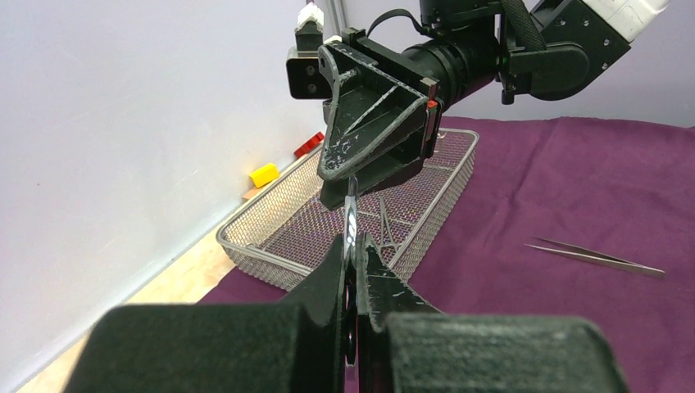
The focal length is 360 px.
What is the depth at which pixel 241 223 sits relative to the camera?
0.51 m

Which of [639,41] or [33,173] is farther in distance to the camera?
[639,41]

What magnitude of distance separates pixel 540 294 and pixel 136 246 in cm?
55.5

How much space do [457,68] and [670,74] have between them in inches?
21.41

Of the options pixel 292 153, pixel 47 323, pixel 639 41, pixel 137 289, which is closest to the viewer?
pixel 47 323

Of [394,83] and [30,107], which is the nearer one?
[394,83]

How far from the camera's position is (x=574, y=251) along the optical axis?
1.350 feet

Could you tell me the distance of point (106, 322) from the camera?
0.108 feet

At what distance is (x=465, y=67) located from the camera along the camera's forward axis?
27.4 cm

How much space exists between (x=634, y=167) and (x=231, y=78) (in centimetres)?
65.8

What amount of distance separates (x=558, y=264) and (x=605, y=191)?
6.42 inches

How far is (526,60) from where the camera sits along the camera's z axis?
25.8 cm

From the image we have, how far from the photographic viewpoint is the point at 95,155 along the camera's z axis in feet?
1.55

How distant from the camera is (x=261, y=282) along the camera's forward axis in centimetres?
47.5

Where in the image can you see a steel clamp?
[351,222]

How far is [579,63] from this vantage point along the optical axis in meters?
0.25

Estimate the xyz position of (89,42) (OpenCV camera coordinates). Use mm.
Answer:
(-336, -196, 446)

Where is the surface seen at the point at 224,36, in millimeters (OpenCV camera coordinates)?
(-220, -274, 602)
